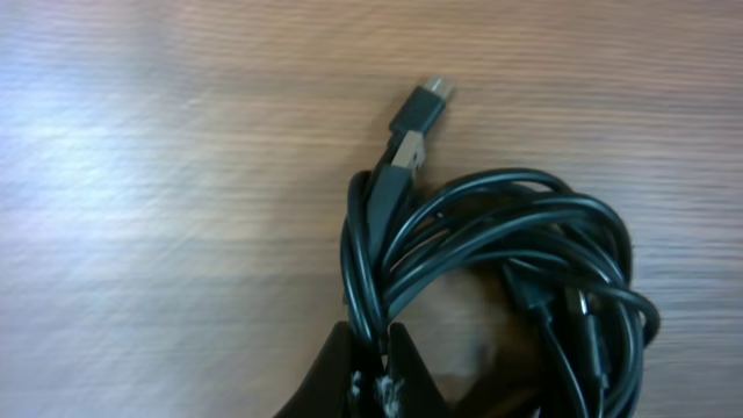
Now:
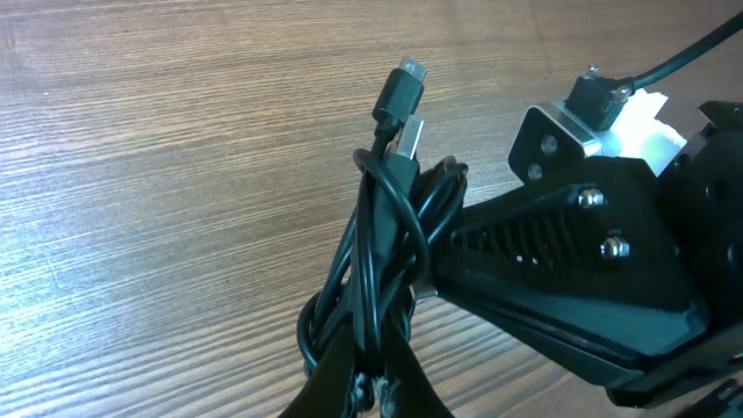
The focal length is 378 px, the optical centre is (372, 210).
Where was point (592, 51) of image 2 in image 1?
out of view
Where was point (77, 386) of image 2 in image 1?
out of view
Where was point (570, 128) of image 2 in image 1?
moved
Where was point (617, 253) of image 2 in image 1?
moved
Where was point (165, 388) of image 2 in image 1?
out of view
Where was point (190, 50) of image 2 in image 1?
[496, 53]
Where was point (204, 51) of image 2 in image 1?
[522, 61]
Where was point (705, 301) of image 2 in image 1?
moved
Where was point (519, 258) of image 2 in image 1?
moved
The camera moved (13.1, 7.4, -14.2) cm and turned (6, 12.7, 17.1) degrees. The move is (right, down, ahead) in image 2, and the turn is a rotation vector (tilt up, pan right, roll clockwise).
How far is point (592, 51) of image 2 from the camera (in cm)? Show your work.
Match in image 1: out of view, so can't triangulate
Depth by eye ~ 41.4 cm
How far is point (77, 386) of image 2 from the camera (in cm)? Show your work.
Match in image 1: out of view, so can't triangulate
Depth by eye ~ 21.7 cm
